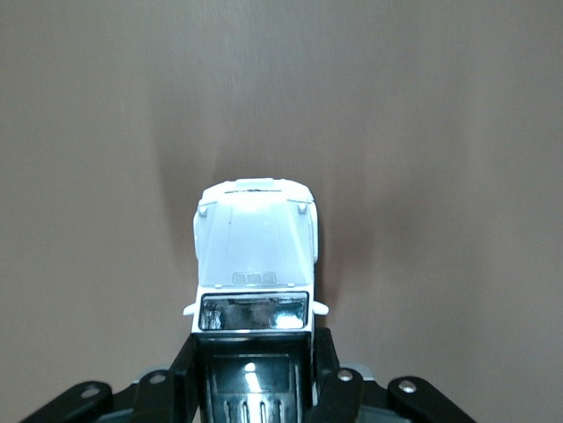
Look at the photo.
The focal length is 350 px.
- The surface at 294,205 to the white jeep toy at 256,248, how far (centimetres)? No need to be exact.
- 2 cm.
- The surface at 275,99 to the surface at 262,245, how far (centimetres)? No need to be exact.
- 6 cm.
- The surface at 386,176 to the surface at 96,50, how far (centimetres)? No need to be exact.
- 14 cm.
- The surface at 432,252 to the surface at 37,81, how far (centimetres)? No need to be exact.
- 19 cm.
